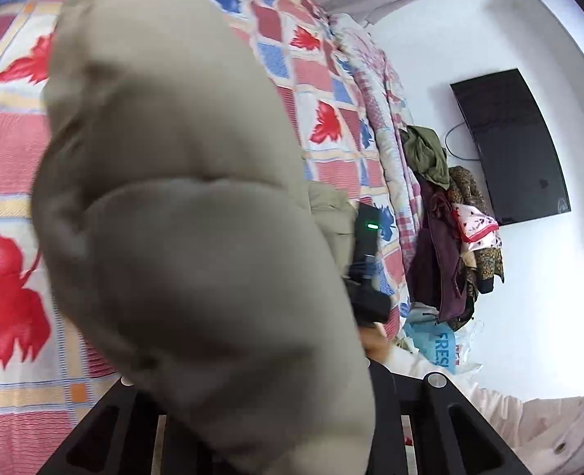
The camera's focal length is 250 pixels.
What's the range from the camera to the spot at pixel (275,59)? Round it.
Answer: Approx. 0.48 meters
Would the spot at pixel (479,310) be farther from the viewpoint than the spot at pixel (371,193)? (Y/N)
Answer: Y
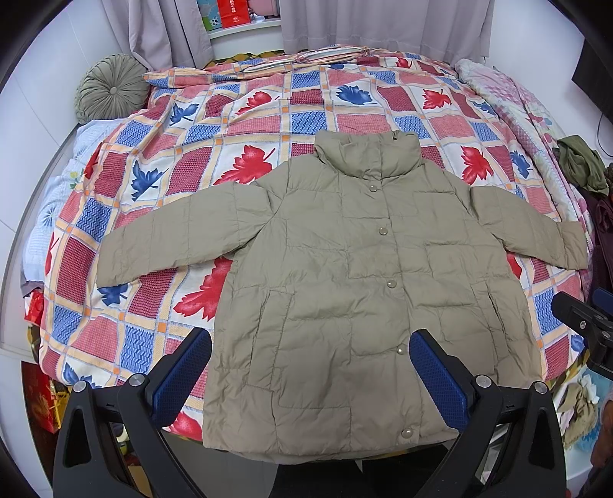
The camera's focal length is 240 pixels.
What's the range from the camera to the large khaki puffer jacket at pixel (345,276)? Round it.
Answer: Approx. 0.37 meters
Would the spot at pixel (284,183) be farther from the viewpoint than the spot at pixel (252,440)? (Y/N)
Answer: Y
